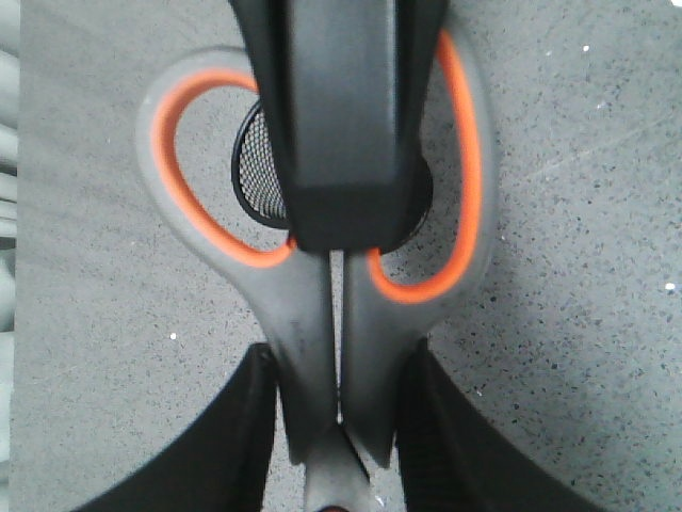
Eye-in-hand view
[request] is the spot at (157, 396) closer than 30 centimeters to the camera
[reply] no
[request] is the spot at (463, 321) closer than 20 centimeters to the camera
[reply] no
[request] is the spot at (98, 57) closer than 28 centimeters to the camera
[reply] no
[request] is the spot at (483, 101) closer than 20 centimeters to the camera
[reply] yes
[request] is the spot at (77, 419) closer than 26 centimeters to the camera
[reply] no
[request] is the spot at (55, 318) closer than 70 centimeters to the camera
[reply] yes
